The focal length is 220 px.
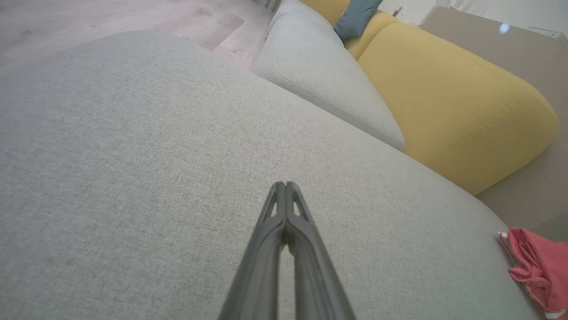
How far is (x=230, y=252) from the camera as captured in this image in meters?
0.17

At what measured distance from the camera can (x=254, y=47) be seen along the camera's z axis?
1683 mm

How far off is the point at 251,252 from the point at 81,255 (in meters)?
0.13

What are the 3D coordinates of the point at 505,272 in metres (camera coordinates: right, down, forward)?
(0.391, 0.182, 0.361)

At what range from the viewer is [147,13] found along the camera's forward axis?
3.915 feet

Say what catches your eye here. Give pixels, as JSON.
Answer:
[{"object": "garment", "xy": [539, 271]}]

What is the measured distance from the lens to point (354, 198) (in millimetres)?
280

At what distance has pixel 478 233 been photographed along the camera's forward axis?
402 mm

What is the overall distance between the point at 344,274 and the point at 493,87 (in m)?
0.77

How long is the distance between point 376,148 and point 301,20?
122.1cm

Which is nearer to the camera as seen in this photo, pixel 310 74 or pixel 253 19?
pixel 310 74

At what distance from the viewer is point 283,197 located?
9.3cm

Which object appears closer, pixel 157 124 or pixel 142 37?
pixel 157 124

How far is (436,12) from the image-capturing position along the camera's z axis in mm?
1431

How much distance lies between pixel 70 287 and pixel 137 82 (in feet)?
0.70

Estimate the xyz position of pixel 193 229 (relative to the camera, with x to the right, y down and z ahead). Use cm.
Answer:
(-7.1, 4.6, 16.8)

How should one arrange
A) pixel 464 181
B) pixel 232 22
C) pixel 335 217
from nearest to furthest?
pixel 335 217 < pixel 464 181 < pixel 232 22

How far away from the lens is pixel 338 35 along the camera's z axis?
5.789ft
